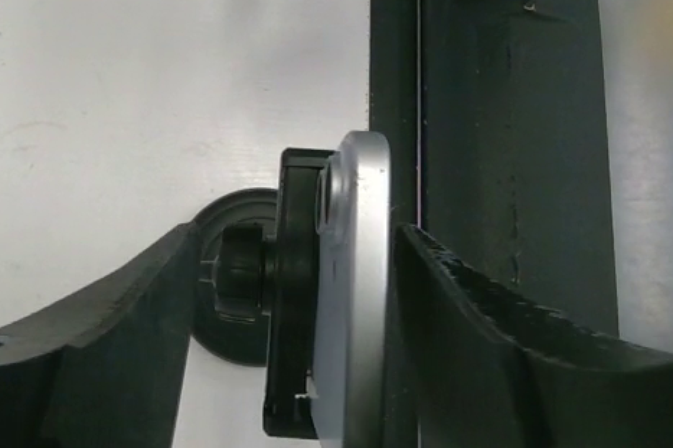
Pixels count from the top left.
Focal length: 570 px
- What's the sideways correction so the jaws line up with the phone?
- Right: 13 millimetres.
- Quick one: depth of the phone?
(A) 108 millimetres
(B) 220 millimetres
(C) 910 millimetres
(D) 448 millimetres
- (A) 108 millimetres
